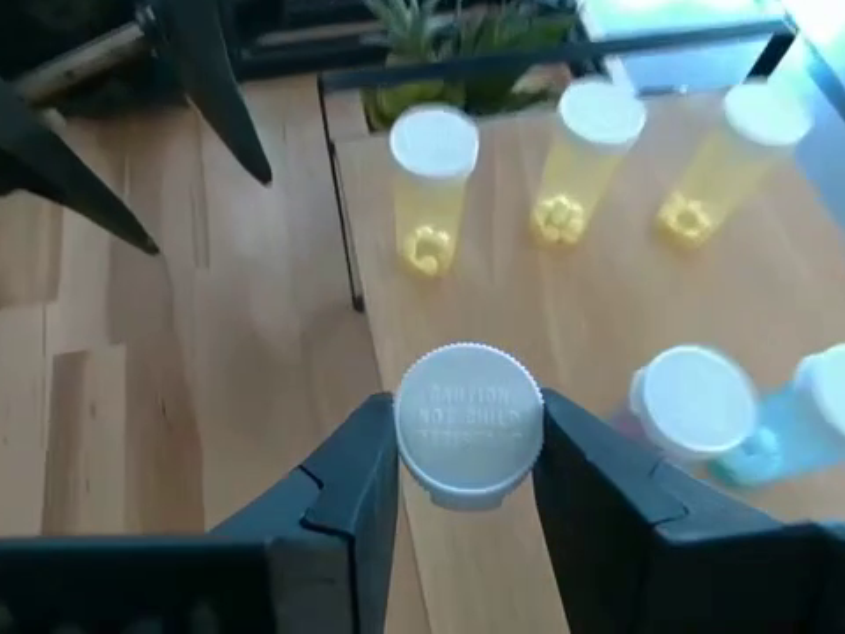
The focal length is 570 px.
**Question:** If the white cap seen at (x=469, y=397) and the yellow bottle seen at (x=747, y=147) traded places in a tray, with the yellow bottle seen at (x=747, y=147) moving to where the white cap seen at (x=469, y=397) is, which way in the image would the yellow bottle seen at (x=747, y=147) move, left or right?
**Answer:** Left

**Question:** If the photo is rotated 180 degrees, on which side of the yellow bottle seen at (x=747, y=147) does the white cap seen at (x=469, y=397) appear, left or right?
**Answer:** Right

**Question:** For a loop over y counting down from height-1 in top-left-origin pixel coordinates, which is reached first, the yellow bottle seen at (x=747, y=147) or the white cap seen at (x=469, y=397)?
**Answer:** The white cap

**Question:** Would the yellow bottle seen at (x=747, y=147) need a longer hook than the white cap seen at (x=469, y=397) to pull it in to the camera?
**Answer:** Yes

